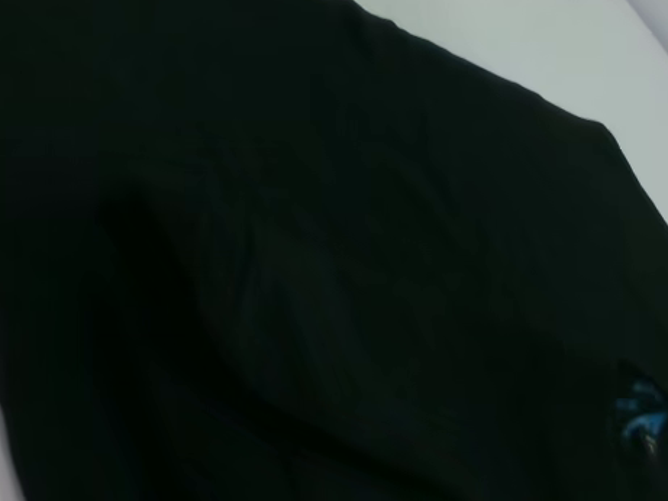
nearest pick (the point at (2, 201), the point at (544, 215))	the point at (2, 201)
farther from lens, the point at (504, 226) or the point at (560, 26)	the point at (560, 26)
true distance the point at (504, 226) to the point at (560, 26)	0.439 metres
the point at (2, 201)–the point at (544, 215) distance	0.338 metres
3D dist the point at (181, 170) to the point at (63, 194)	0.053 metres
